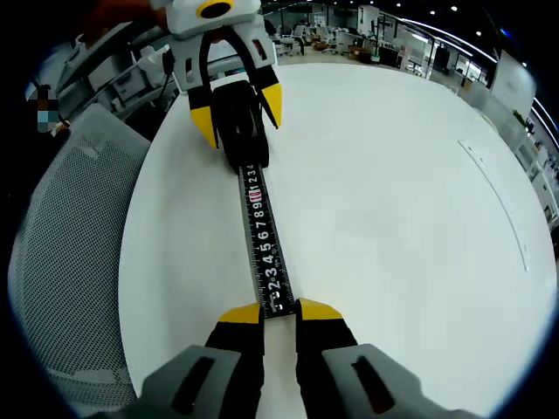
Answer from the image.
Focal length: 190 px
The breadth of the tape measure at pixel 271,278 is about 0.025 m.
